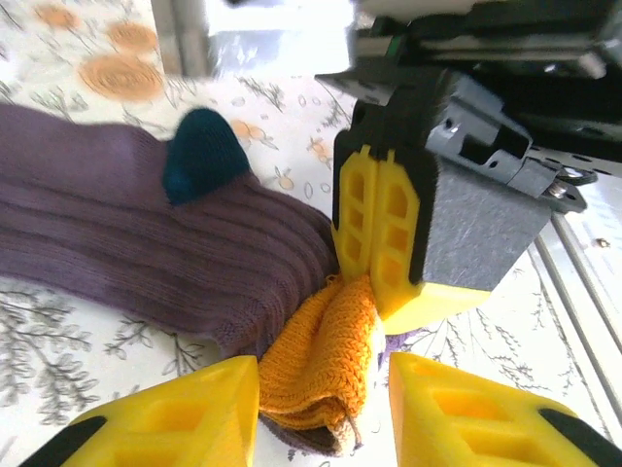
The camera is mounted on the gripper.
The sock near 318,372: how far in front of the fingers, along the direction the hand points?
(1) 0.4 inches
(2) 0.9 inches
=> (1)
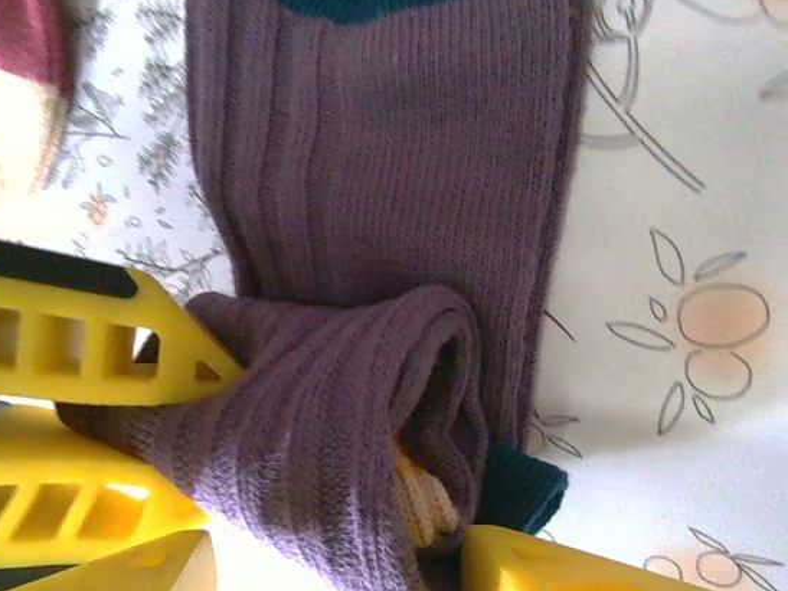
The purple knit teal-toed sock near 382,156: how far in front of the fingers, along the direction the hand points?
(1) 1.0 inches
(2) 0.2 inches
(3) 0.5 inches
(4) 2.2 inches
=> (4)
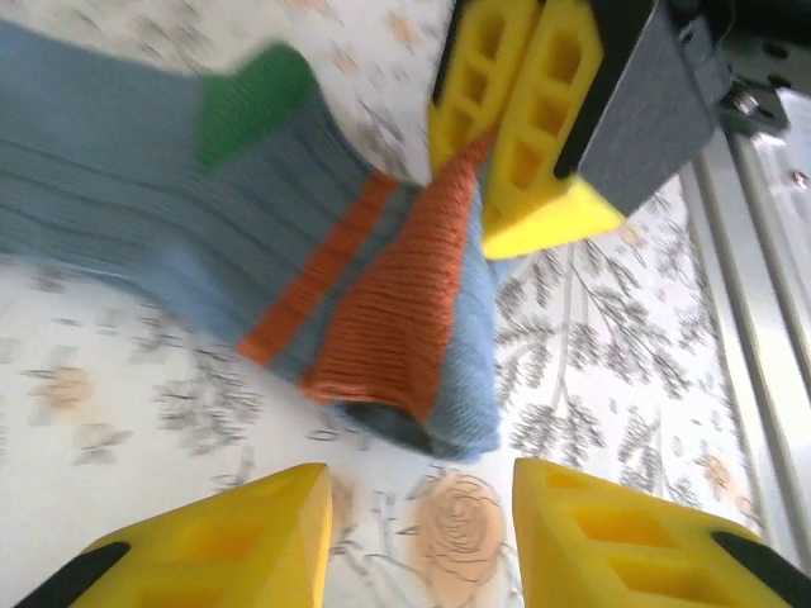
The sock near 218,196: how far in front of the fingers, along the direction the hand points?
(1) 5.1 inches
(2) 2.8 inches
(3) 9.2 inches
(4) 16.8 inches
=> (2)
